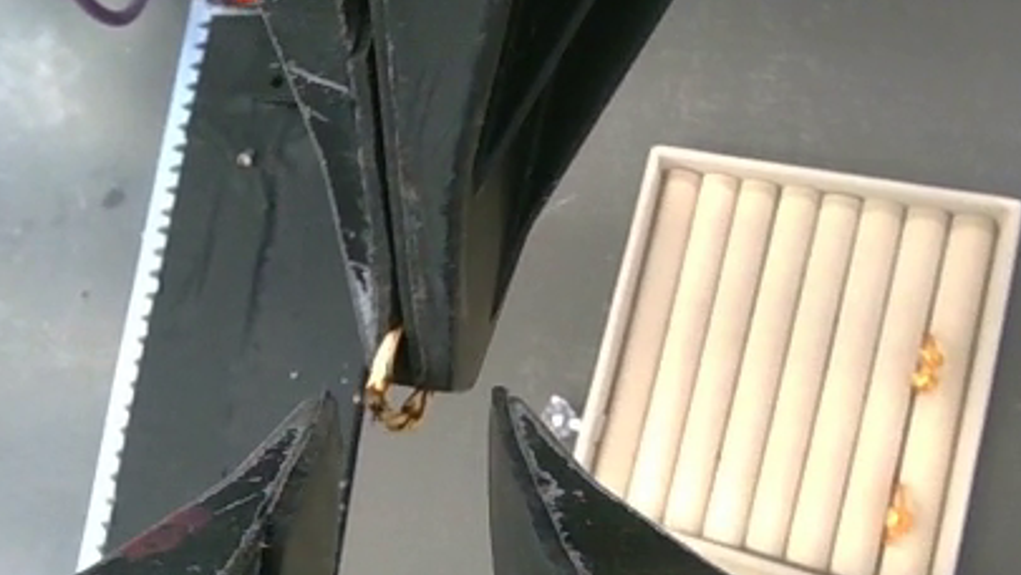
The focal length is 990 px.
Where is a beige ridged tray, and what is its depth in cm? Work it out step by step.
Location: (800, 349)
Opposite edges: (603, 346), (982, 420)
Apparent span = sqrt((982 - 603)^2 + (420 - 346)^2) = 386 px
Physical span ≈ 13.4 cm
Depth = focal length * physical span / apparent span = 990 * 13.4 / 386 = 34.4 cm
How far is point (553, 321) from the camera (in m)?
0.415
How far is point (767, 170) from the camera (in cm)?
37.3
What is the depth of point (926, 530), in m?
0.340
